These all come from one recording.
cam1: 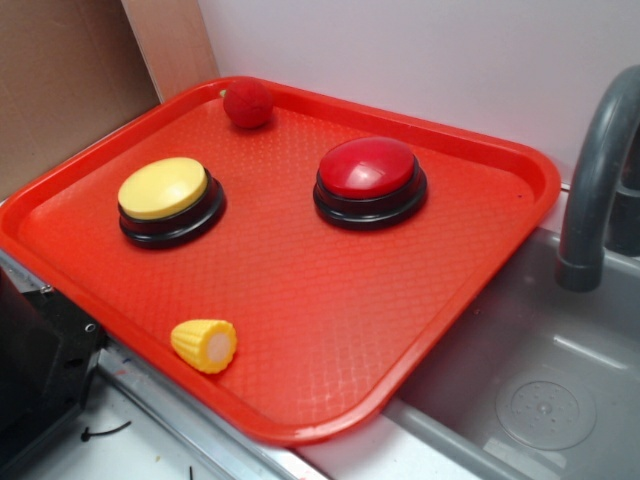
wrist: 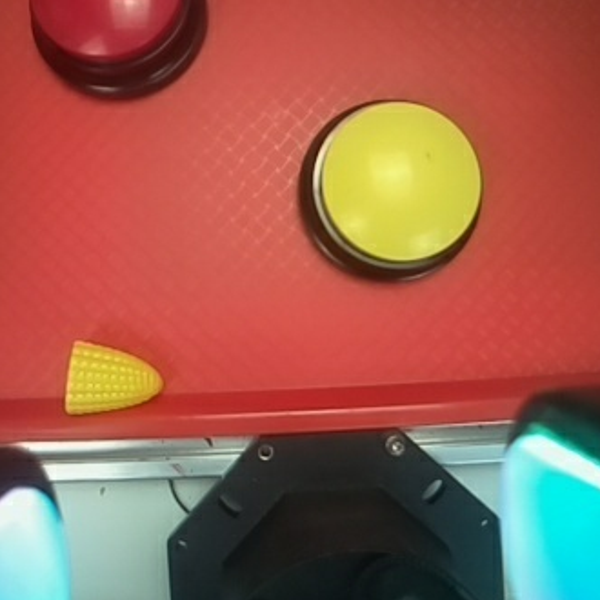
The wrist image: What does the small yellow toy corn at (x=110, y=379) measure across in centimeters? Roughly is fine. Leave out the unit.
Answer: 3
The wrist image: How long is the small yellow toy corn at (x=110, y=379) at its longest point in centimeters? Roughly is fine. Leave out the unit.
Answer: 4
